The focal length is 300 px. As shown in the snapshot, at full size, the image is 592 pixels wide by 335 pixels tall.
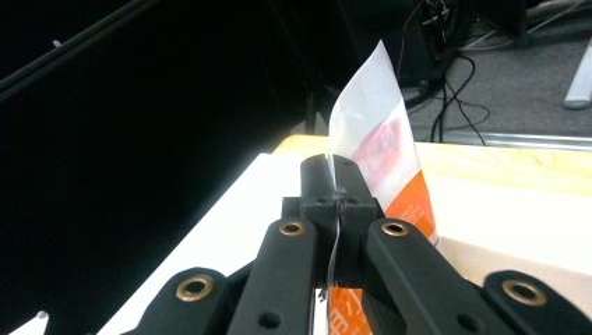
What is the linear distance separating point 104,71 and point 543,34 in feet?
6.25

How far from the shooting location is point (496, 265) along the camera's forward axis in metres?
0.26

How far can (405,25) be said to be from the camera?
1388 millimetres

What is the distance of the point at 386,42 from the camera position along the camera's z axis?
147.6 cm

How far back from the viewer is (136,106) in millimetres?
1012

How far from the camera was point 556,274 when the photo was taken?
0.770ft

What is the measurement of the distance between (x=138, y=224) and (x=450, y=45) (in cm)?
168.2

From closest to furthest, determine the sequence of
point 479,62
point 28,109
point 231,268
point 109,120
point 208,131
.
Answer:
point 231,268, point 28,109, point 109,120, point 208,131, point 479,62

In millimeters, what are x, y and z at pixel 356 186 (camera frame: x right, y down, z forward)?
(18, 6, 91)

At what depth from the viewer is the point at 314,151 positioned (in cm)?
54.3

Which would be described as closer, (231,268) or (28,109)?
(231,268)

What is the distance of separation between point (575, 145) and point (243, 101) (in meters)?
1.20

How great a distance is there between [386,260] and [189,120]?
3.853ft

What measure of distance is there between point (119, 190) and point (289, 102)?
2.707ft

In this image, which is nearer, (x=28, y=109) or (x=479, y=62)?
(x=28, y=109)

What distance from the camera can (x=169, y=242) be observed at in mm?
1135

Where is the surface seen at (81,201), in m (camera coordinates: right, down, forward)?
(-0.665, 0.108, 0.937)

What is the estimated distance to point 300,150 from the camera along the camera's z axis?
568mm

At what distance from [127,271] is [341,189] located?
1.18 meters

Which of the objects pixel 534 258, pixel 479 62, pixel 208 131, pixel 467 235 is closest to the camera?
pixel 534 258

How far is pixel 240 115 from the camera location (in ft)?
4.26

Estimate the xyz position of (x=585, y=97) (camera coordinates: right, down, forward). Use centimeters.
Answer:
(99.5, -24.0, 103.5)

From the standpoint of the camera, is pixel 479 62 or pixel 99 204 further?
pixel 479 62
